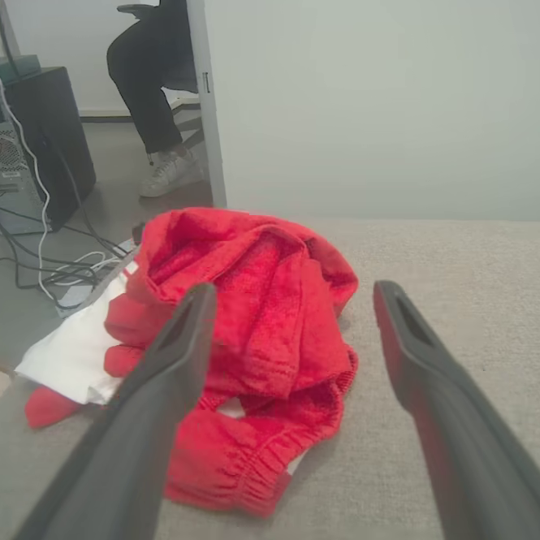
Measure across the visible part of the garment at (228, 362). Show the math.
Real size ≈ 15.9 cm
Endpoints: (206, 509), (251, 214)
Size in the image = √((251 - 206)² + (509 - 214)²) = 298 px
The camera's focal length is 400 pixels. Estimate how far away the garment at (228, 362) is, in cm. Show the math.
Depth = focal length · real size / size in the image = 400 · 15.9 / 298 = 21.3 cm
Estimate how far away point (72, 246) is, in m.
1.277
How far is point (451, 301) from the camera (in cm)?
33.3
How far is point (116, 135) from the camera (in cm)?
248.9
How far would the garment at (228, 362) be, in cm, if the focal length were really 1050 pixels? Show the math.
Depth = focal length · real size / size in the image = 1050 · 15.9 / 298 = 56.0 cm
